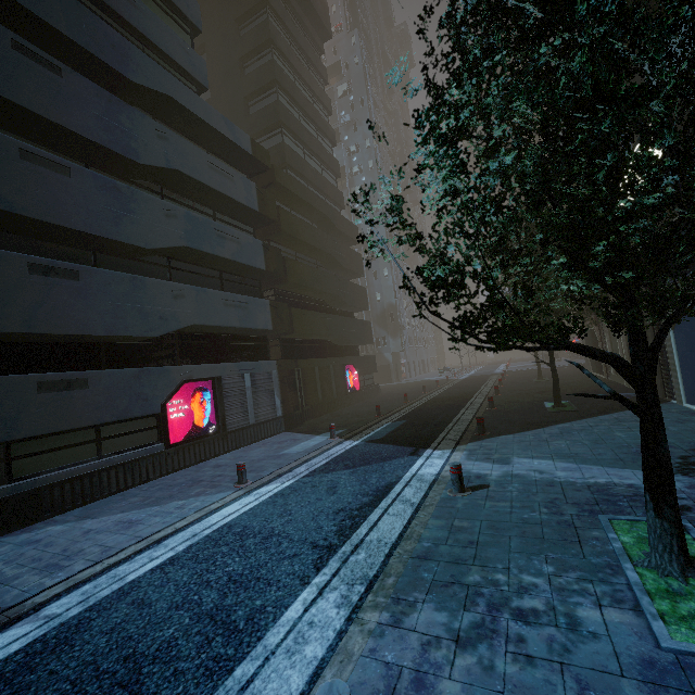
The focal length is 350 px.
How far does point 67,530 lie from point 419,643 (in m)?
7.89

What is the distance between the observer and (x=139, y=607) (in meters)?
4.46

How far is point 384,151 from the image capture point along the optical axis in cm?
5775

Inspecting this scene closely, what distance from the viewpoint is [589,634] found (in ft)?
10.2

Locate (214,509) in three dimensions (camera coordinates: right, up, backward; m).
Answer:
(-2.92, -3.57, -7.64)

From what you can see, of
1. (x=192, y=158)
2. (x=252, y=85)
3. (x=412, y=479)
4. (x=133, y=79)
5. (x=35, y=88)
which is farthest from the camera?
(x=252, y=85)

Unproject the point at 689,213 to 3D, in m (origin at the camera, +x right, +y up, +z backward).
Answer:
(3.45, 1.35, -3.51)

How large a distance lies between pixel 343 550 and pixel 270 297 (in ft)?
57.4

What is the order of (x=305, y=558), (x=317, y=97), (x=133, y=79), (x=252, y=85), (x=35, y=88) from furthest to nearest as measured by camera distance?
(x=317, y=97)
(x=252, y=85)
(x=133, y=79)
(x=35, y=88)
(x=305, y=558)

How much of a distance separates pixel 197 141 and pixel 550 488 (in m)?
18.9

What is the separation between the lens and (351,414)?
20.1 metres

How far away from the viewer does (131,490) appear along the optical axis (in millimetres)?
9906

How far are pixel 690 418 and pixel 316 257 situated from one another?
71.0ft

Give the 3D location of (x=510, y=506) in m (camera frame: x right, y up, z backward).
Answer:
(2.74, -2.67, -5.84)

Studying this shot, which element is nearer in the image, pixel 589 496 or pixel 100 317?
pixel 589 496

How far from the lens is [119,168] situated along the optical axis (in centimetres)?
1205

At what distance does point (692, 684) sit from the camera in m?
2.58

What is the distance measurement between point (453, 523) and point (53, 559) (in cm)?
689

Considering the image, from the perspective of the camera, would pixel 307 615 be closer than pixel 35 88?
Yes

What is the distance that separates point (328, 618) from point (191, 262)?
1441 centimetres

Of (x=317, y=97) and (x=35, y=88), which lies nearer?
(x=35, y=88)

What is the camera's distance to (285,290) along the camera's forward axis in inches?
854

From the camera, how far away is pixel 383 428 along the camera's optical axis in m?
14.7
